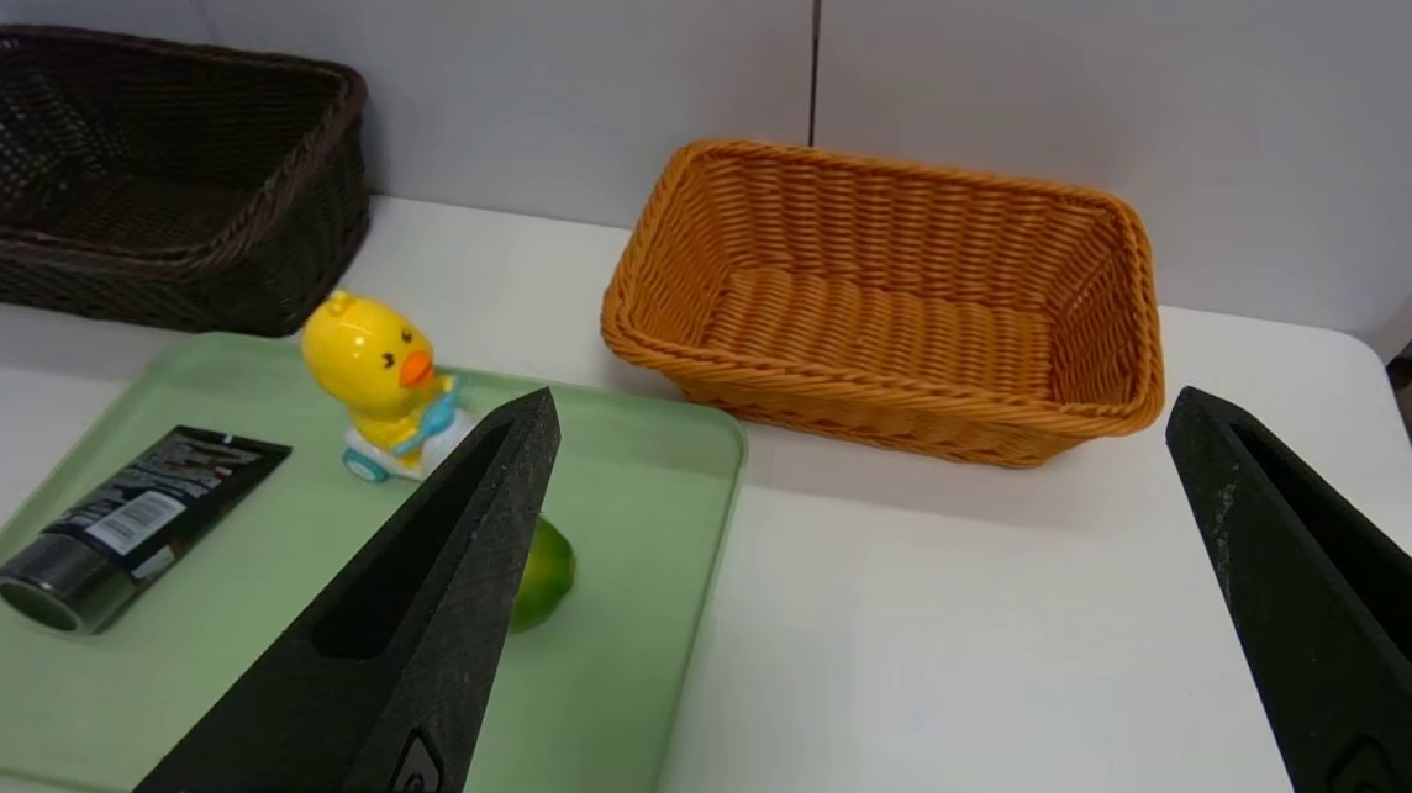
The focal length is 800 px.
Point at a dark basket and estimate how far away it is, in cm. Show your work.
Pixel: (178, 149)
Opposite edges: (156, 326), (191, 46)
Span in pixels = √((191 − 156)² + (326 − 46)²) = 282 px
Real span ≈ 19.3 cm
Distance from the camera = focal length × real span ÷ span in pixels = 800 × 19.3 ÷ 282 = 54.8 cm
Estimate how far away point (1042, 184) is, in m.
0.500
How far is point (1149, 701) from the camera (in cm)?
39.6
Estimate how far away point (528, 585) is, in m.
0.371
